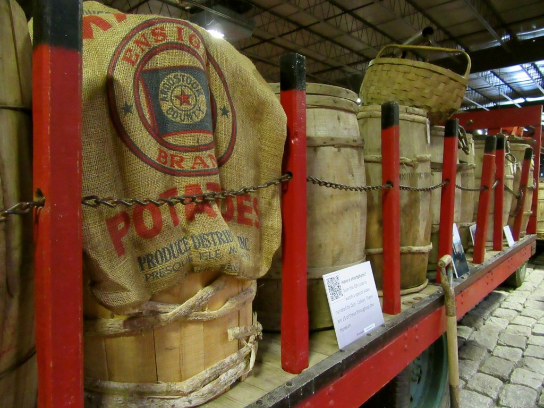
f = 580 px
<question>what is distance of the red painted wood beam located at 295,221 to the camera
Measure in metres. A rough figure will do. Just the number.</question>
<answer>1.47</answer>
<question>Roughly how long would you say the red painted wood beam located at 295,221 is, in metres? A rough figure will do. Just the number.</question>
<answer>0.82</answer>
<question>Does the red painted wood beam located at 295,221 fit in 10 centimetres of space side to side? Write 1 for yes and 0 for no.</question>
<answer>1</answer>
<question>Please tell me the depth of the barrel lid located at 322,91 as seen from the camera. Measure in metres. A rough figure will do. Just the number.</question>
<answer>1.75</answer>
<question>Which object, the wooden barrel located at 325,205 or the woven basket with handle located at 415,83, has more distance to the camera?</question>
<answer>woven basket with handle</answer>
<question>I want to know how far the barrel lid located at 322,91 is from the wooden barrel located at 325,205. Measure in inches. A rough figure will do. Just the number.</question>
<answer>14</answer>
